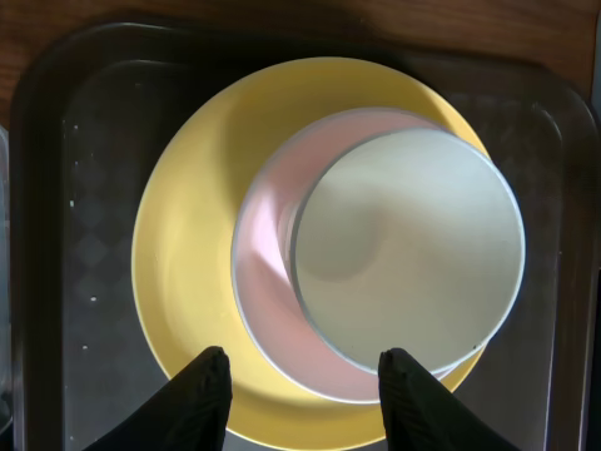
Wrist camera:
Estimate how far from the lens the spot at x=581, y=355 is.
Answer: 24.6 centimeters
At what distance from the camera does the spot at x=188, y=422 appear?
Answer: 6.4 centimeters
The spot at x=18, y=202 — depth?
Answer: 16.9 centimeters
From the camera's point of view, is the spot at x=463, y=163 or the spot at x=71, y=348 farther away?
Answer: The spot at x=71, y=348
Could you tell me how far apart the spot at x=18, y=202 and the spot at x=85, y=340 really are?
Answer: 6.8 centimeters
Distance of the spot at x=35, y=93 from the lens?
Answer: 17.0 centimeters
How distant is the spot at x=463, y=163 from the spot at x=188, y=422?
Answer: 10.7 centimeters
